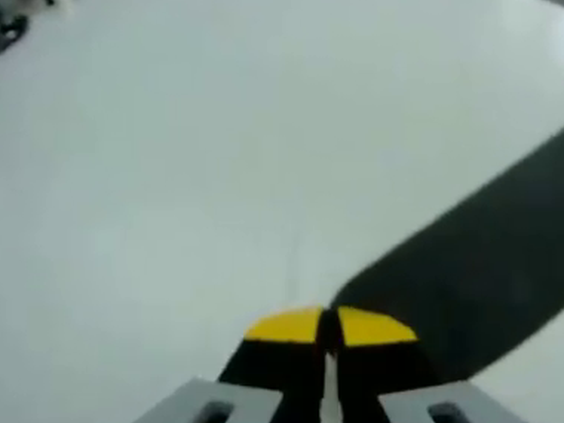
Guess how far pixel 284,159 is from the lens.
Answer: It's roughly 9.5 inches from the lens.
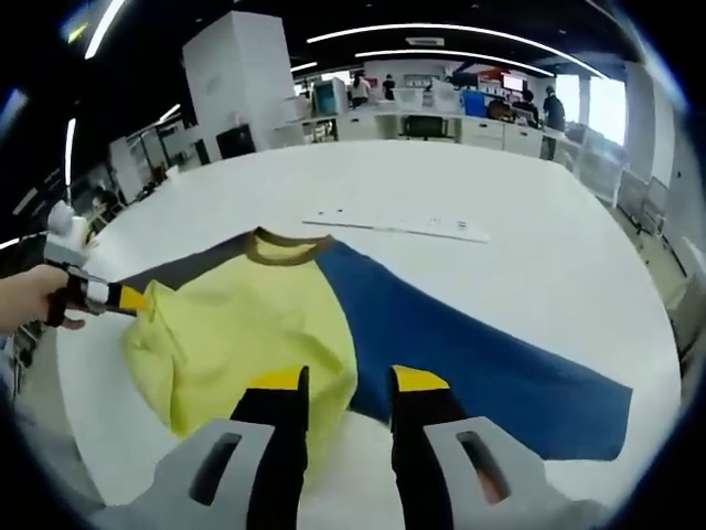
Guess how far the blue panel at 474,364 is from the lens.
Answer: It's roughly 6.3 inches from the lens.
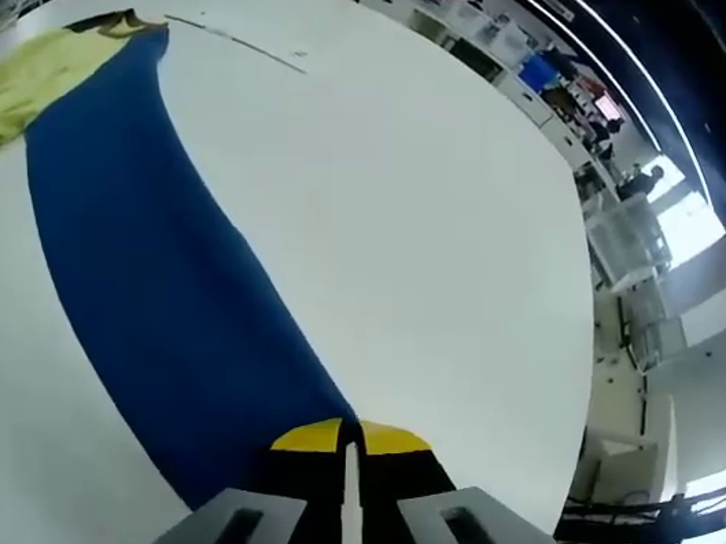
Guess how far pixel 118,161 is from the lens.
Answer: It's roughly 4.6 inches from the lens.
